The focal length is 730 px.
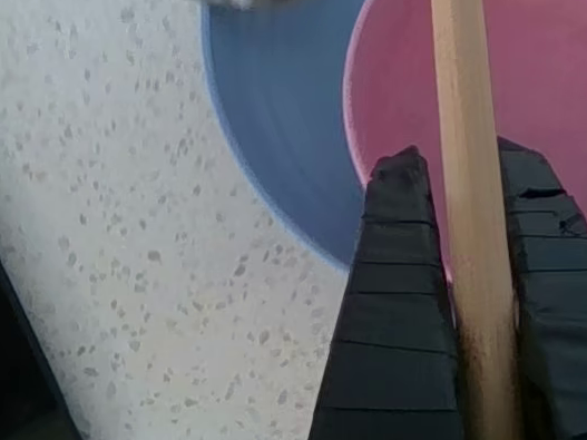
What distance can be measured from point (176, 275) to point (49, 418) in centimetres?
6.0

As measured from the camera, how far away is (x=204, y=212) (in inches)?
10.10

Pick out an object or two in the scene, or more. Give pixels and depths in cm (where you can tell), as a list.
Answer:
- single wooden chopstick (459, 69)
- pink bowl (580, 81)
- light-blue plate (271, 69): 24.5 cm

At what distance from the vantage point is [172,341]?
9.89 inches

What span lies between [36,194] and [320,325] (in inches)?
4.31

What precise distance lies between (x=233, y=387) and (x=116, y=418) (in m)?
0.04

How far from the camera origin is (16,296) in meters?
0.26

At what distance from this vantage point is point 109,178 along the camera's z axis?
0.26 meters

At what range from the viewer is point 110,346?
0.833 feet

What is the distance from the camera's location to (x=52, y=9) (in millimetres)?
276

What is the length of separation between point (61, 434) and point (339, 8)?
171 mm

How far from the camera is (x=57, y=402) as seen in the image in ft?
0.82

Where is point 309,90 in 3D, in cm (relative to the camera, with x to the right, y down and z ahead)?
(0.6, -4.4, 24.8)

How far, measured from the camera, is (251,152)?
8.88 inches

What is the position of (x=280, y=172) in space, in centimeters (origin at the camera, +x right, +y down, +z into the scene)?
(-0.4, -1.5, 22.9)
